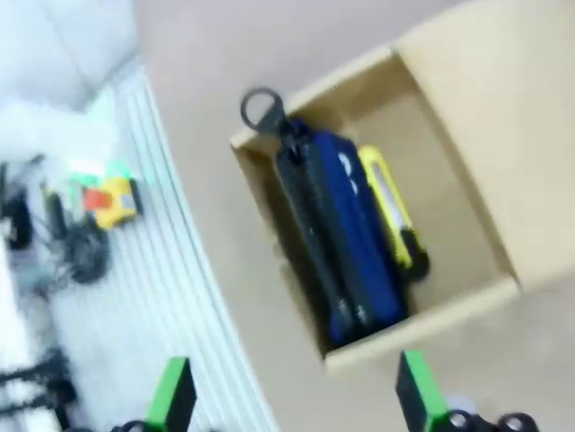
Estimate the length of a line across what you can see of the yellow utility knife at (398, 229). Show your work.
Physical size ≈ 14.8 cm
Endpoints: (361, 148), (421, 278)
Size in the image = √((421 - 361)² + (278 - 148)²) = 143 px
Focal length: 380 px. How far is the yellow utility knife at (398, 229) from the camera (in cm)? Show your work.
Distance = focal length × physical size / size in the image = 380 × 14.8 / 143 = 39.3 cm
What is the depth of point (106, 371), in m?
0.773
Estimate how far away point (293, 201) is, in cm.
32.7
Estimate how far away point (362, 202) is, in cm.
33.6
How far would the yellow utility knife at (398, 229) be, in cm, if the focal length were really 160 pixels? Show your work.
Distance = focal length × physical size / size in the image = 160 × 14.8 / 143 = 16.6 cm
